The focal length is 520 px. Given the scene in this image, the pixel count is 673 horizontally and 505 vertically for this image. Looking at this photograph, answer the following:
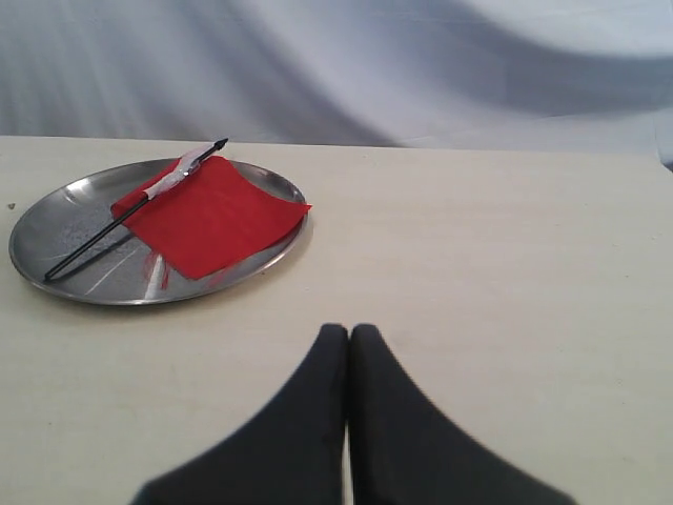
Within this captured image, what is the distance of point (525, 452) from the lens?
0.301 m

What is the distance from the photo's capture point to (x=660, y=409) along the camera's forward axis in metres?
0.329

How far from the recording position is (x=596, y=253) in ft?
1.588

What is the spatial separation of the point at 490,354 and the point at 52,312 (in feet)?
1.072

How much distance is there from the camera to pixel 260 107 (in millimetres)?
1119

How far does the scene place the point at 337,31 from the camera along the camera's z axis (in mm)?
1054

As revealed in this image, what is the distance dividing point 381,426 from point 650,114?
115.9 centimetres

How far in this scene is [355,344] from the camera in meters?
0.104

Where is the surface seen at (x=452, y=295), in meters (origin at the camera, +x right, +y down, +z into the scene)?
(0.096, 0.052, 0.425)

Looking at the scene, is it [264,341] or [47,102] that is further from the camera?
[47,102]

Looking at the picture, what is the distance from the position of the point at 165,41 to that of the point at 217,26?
10.7cm

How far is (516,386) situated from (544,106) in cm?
85.9

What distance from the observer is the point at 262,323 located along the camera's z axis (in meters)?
0.390

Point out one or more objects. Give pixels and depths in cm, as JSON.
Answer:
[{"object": "tray", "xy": [63, 216], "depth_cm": 50.3}]

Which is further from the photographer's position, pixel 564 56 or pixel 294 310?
pixel 564 56

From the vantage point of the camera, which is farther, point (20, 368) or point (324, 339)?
point (20, 368)

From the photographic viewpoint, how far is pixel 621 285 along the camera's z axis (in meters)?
0.442

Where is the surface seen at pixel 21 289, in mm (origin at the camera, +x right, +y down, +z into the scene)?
(-251, 47, 419)
